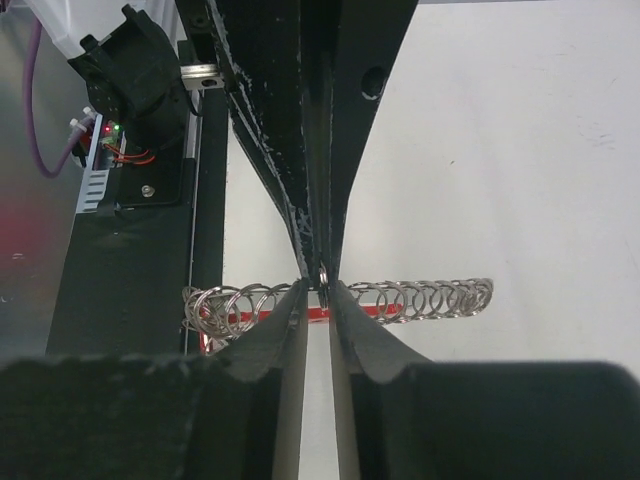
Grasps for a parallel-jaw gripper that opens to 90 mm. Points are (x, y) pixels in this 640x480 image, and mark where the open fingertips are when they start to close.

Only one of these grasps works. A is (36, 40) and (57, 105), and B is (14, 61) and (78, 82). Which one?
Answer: A

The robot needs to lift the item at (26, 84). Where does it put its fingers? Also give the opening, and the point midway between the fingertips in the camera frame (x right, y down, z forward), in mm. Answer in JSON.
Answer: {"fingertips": [[41, 99], [51, 45]], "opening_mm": 67, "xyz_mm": [-244, -154, 344]}

